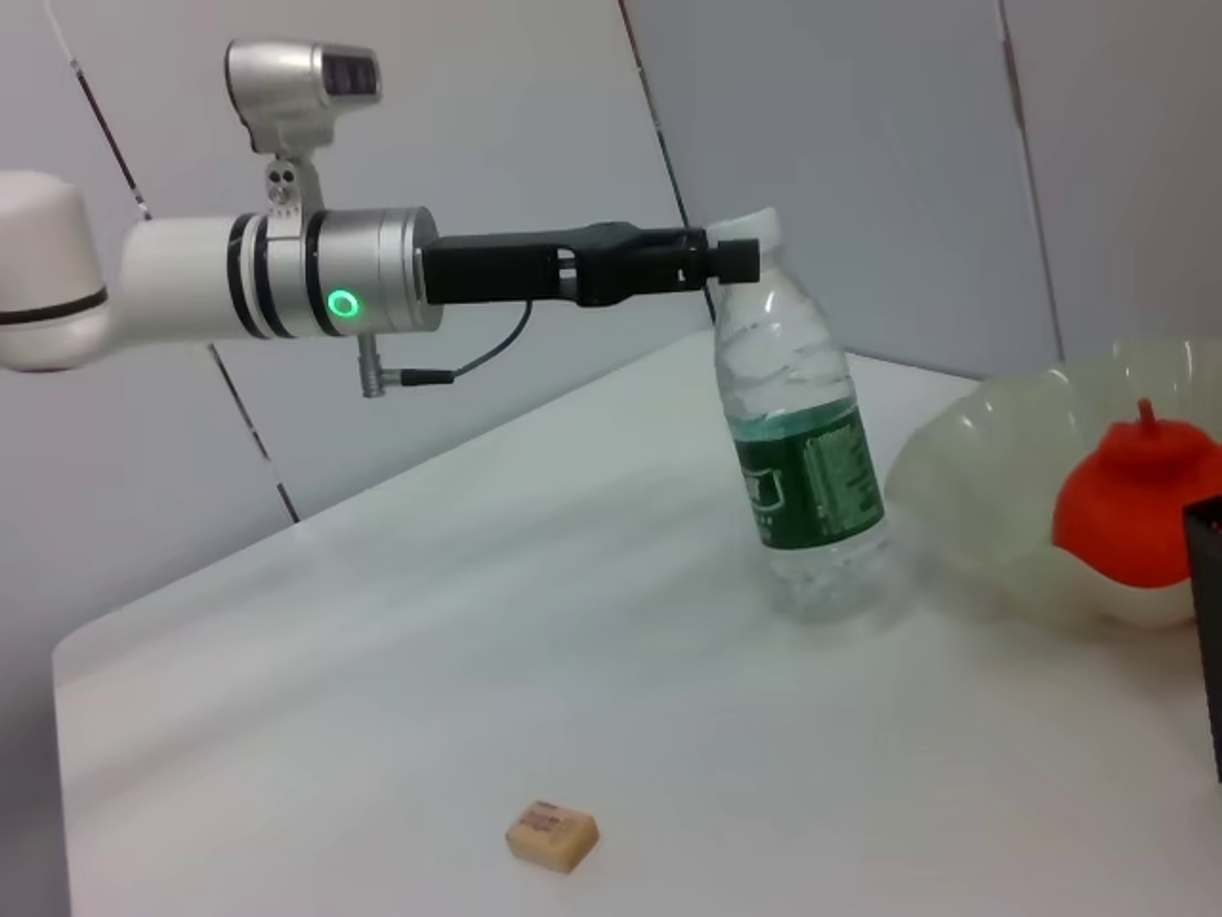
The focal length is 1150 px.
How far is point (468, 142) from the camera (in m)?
0.907
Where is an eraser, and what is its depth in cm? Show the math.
Position in the image: (552, 837)
Endpoints: (513, 825), (593, 849)
Size in pixels = sqrt((593 - 513)^2 + (849 - 825)^2) = 84 px
True size: about 3.6 cm
Depth = focal length * true size / size in pixels = 1150 * 3.6 / 84 = 49.3 cm
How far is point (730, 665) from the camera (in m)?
0.557
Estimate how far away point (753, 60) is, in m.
0.818
